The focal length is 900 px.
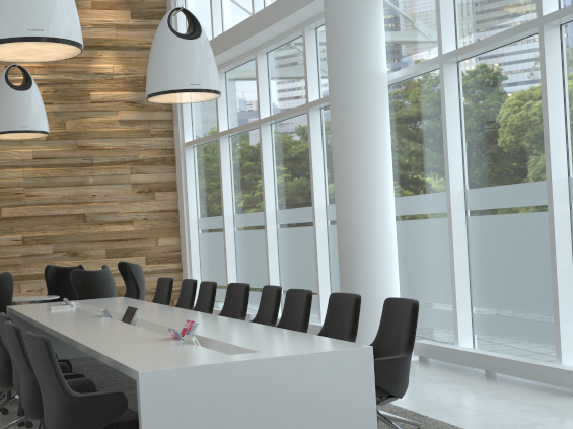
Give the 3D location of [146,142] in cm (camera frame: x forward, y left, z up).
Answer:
(1656, 259, 133)

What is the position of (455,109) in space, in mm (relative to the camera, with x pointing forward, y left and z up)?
(9493, -1737, 1085)

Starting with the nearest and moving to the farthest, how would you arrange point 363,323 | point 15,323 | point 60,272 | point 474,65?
point 474,65 → point 363,323 → point 15,323 → point 60,272

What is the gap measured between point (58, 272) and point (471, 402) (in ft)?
28.6

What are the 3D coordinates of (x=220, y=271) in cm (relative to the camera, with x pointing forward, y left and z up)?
(1578, 116, -100)

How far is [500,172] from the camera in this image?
8.92 metres

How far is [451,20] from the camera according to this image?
375 inches

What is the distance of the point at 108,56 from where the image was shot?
53.7 feet

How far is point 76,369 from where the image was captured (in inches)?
402

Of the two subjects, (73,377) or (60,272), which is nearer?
(73,377)

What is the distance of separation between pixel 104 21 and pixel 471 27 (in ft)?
29.2

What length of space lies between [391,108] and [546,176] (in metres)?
3.05

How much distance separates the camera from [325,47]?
12216 mm

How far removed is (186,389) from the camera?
5.12 meters

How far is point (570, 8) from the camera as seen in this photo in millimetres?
7660

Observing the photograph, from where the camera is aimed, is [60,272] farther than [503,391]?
Yes

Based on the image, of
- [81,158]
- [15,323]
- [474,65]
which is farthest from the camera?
[81,158]

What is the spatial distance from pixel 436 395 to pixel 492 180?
7.77ft

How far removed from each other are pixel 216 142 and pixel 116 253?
279 cm

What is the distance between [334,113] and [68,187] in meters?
7.44

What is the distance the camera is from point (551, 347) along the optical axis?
27.3 ft

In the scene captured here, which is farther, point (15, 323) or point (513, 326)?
point (15, 323)

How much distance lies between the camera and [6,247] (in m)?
15.6
